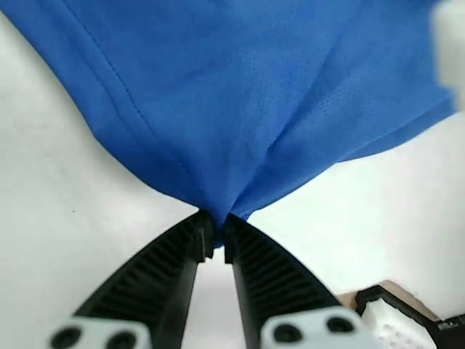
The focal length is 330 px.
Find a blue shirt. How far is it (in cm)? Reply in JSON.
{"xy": [255, 94], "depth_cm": 14.3}
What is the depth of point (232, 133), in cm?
14.7
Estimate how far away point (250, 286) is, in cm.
9.2
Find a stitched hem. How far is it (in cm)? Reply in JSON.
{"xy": [119, 94], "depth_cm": 14.4}
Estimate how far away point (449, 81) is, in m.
0.15
